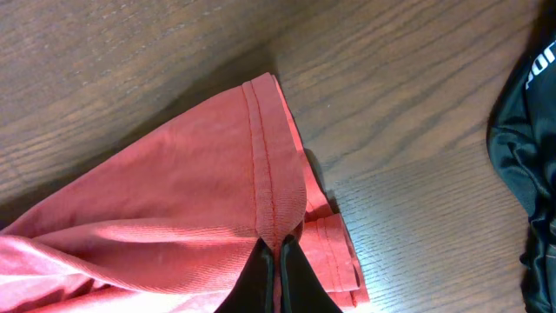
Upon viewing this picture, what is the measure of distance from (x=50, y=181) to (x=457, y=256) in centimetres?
33.5

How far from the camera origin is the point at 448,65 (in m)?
0.185

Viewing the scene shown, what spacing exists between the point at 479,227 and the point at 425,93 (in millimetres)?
121

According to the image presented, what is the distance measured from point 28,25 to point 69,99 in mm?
51

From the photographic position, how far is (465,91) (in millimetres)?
190

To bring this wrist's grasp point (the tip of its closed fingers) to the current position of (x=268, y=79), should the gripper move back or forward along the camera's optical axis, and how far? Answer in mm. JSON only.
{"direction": "forward", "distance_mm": 89}

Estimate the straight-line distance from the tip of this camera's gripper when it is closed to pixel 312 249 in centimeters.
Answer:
12.6

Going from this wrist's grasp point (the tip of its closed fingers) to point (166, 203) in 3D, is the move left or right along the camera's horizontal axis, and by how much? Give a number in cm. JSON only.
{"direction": "left", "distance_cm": 7.7}

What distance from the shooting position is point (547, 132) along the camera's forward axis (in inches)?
7.19

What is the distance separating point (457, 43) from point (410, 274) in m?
0.184

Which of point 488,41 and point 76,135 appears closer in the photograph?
point 488,41

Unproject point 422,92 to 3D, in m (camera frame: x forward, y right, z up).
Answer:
(0.191, 0.100, 0.042)

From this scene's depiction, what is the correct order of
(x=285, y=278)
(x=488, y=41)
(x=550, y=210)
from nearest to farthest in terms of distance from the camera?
(x=285, y=278)
(x=488, y=41)
(x=550, y=210)

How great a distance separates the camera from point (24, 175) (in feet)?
0.721

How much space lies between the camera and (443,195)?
8.46 inches

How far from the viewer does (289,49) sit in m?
0.185

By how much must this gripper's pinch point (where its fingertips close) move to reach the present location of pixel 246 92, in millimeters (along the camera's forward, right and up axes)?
(89, -19, 75)

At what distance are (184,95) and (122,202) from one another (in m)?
0.092

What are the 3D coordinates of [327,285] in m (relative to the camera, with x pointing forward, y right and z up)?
(0.215, 0.040, -0.100)

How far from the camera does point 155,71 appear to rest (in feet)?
0.630

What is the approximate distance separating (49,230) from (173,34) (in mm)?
179

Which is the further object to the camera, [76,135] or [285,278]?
[76,135]

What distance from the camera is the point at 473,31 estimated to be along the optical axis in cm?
17.8

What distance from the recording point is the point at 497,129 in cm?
19.1

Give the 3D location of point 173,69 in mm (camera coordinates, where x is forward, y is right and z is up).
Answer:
(191, -69, 58)

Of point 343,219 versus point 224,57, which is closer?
point 224,57

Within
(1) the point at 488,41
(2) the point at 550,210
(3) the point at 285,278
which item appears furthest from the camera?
(2) the point at 550,210
